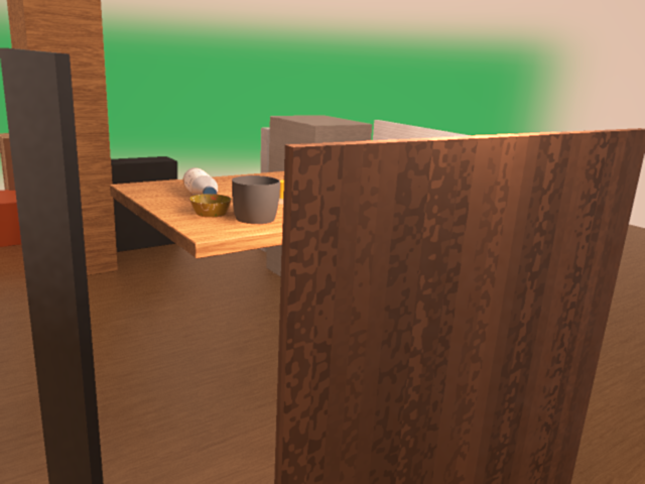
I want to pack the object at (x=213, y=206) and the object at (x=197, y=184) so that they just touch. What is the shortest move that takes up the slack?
0.7 inches
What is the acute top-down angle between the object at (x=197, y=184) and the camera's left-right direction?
65°
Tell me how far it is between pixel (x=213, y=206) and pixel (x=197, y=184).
5.7 inches
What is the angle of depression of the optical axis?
18°
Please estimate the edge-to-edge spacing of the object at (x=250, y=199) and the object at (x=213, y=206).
0.4 inches
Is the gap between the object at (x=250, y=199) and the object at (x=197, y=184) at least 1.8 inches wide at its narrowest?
Yes
